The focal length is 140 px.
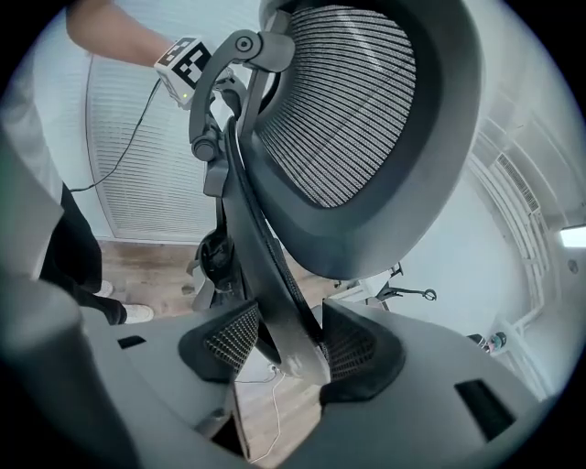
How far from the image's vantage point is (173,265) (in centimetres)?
82.5

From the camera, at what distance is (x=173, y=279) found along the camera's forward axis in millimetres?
775

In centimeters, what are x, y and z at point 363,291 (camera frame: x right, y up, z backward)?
(47.8, -40.9, -84.8)

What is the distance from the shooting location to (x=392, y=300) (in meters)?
2.114

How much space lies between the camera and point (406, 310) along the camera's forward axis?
6.292ft

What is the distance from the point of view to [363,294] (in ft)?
2.769

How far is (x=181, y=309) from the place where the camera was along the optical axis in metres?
0.711

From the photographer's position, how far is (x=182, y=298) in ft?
2.478

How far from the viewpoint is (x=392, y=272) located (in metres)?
2.010

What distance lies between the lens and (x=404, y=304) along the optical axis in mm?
1957
